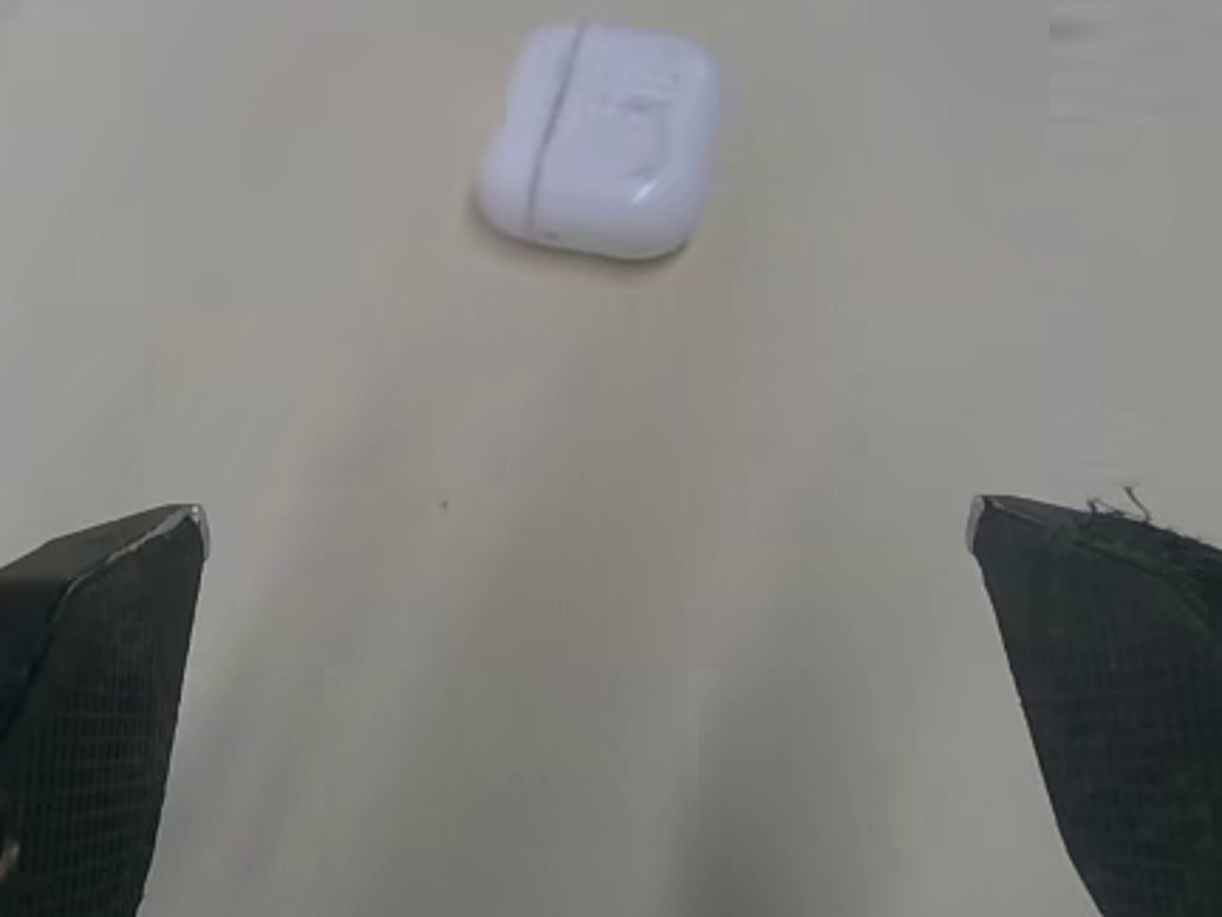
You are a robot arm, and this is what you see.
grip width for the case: 4.2 cm
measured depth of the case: 21.8 cm
